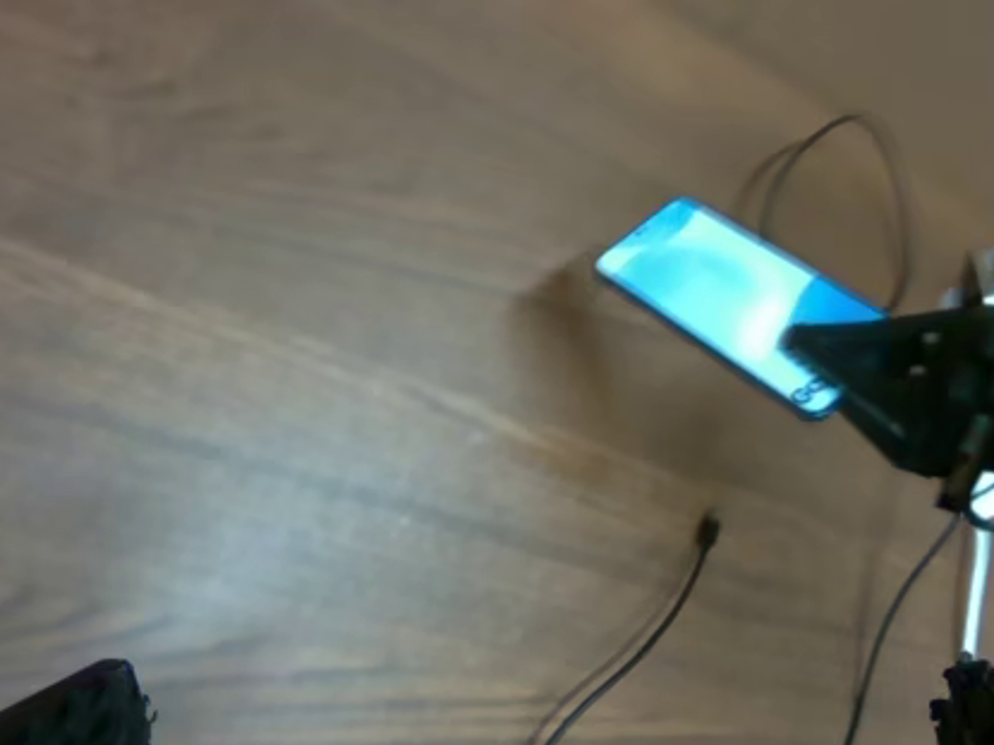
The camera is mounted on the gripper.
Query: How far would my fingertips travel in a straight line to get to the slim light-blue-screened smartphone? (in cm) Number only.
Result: 35.0
